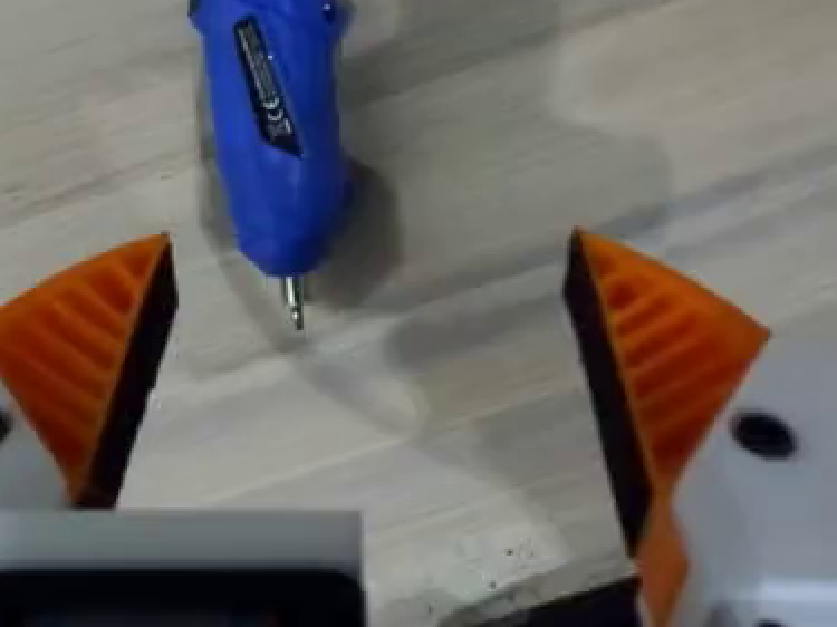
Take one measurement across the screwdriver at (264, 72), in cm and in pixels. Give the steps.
Real span: about 4.6 cm
Endpoints: (206, 82), (334, 62)
Span in pixels = sqrt((334 - 206)^2 + (82 - 62)^2) = 130 px
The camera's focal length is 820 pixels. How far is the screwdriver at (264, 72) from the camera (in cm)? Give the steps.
Distance from the camera = focal length * real span / span in pixels = 820 * 4.6 / 130 = 29.0 cm
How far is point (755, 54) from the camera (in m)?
0.33
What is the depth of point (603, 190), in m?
0.34
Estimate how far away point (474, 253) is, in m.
0.34
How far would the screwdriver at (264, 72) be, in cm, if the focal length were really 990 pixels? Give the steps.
Distance from the camera = focal length * real span / span in pixels = 990 * 4.6 / 130 = 35.0 cm
